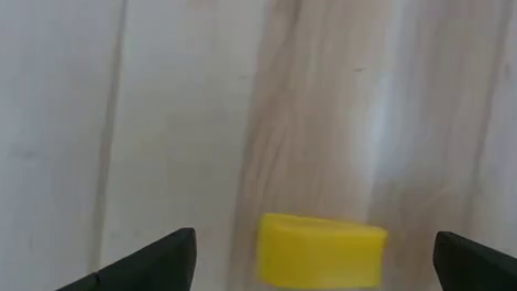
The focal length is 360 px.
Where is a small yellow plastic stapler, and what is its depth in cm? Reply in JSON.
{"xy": [321, 251], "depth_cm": 10.3}
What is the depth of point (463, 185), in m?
0.118
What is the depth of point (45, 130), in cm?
11.7
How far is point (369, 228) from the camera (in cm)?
11.4
